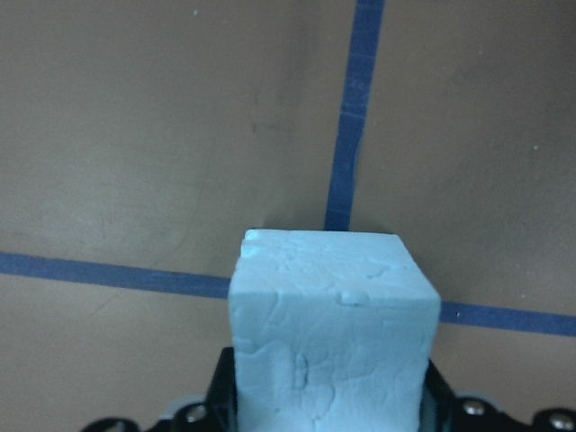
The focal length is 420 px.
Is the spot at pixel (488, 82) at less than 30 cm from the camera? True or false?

true

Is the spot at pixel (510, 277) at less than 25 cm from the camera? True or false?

true

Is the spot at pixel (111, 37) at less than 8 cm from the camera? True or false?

false

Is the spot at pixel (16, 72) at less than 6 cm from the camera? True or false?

false

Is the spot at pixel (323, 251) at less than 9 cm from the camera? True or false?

false

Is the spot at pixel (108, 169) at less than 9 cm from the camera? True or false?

false

